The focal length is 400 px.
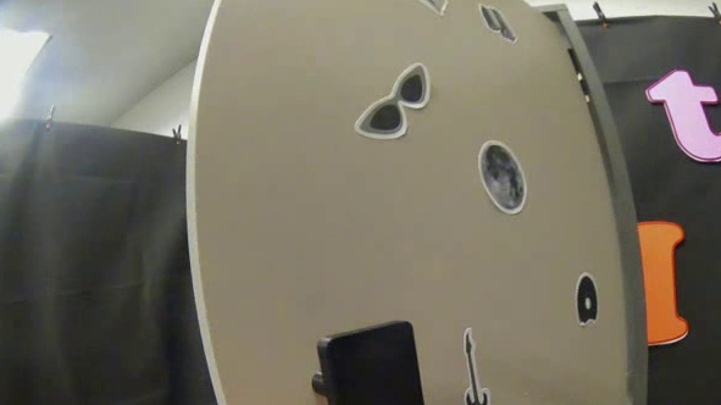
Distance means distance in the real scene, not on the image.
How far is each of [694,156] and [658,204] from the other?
0.449ft

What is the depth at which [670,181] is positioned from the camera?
0.564 metres

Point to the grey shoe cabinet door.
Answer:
(366,254)

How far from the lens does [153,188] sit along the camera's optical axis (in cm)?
112.2

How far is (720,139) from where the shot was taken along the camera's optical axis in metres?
0.516

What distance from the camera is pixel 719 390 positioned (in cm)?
42.1

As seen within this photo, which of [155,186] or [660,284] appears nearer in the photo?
[660,284]

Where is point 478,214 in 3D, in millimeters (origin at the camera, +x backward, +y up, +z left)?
(-184, -5, -55)

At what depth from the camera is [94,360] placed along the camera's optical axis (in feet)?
2.408

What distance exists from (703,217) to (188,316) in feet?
4.177

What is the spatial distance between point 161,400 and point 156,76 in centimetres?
210.3

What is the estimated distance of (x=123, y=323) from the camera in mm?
857

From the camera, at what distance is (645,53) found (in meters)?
0.620

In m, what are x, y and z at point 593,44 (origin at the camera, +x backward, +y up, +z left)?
(-0.683, 0.421, -0.447)

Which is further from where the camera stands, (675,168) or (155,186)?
(155,186)

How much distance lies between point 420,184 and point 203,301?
0.102m

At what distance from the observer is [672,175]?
563 mm
